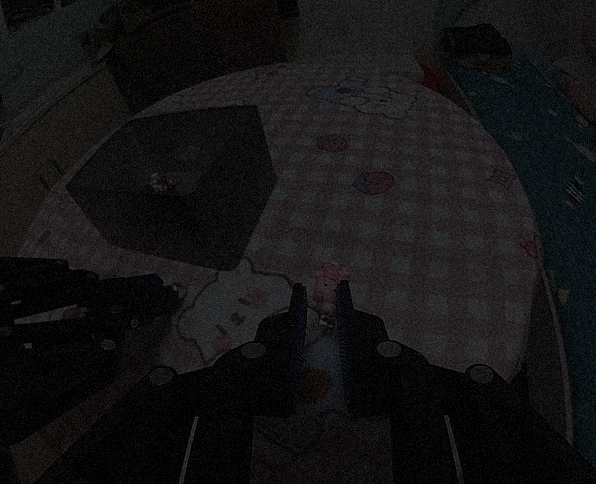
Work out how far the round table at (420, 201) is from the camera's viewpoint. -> ~8.0 inches
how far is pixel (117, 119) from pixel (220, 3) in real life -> ~22.1 inches
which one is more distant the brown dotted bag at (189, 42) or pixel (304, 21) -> Pixel (304, 21)
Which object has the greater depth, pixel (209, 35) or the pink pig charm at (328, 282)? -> Pixel (209, 35)
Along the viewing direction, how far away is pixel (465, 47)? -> ~37.0 inches
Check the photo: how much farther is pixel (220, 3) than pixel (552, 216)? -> ~7.6 inches
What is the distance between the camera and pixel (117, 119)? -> ~35.3 inches
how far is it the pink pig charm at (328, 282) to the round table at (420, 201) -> ~4.3 inches
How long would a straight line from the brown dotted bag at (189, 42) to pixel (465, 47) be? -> ~43.8 inches
